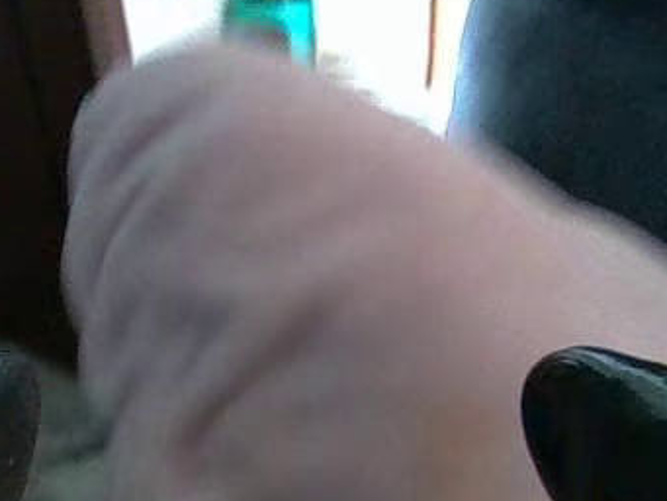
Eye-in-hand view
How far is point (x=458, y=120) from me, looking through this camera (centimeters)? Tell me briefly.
Along the camera's viewing axis, point (x=458, y=120) is 63.2 centimeters out.
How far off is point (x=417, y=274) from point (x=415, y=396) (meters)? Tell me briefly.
From point (x=415, y=396) to point (x=417, y=274) it is 0.029 meters.
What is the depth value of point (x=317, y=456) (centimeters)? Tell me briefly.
The camera sees point (x=317, y=456) at a depth of 13.6 centimeters.
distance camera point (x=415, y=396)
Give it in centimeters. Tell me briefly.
Point (x=415, y=396) has a depth from the camera of 13.1 centimeters.
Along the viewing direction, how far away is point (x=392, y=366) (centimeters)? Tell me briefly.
Point (x=392, y=366) lies at roughly 13.6 centimeters from the camera.
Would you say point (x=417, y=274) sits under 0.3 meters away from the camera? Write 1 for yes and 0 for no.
1
